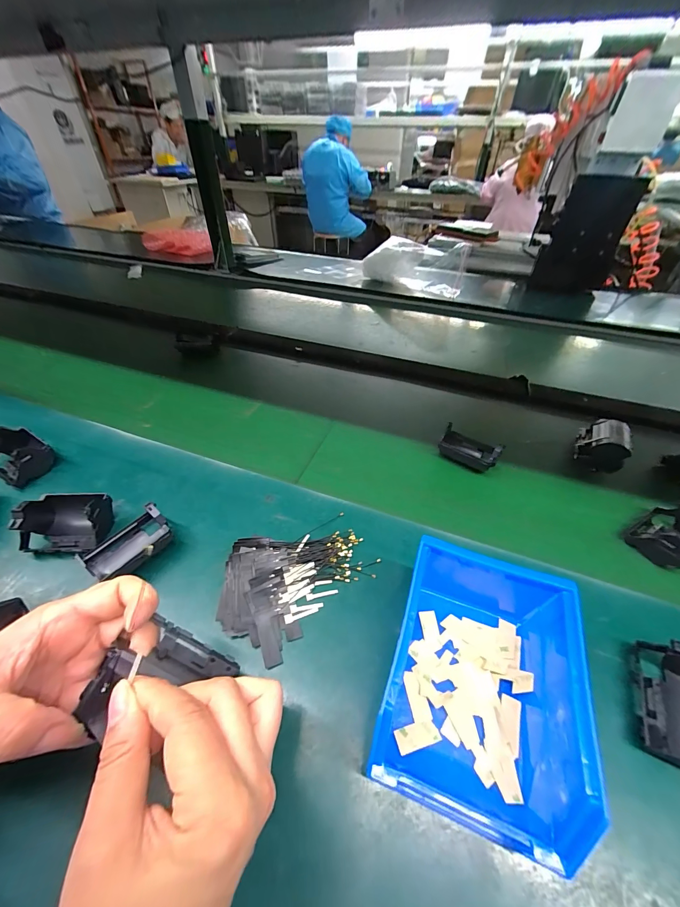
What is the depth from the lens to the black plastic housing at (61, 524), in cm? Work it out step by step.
Edges: (9, 524), (113, 524)
Actual span across the view ≈ 10.1 cm
Span in pixels = 113 − 9 = 104 px
Focal length ≈ 320 px
Depth = focal length × actual span ÷ span in pixels = 320 × 10.1 ÷ 104 = 31.1 cm
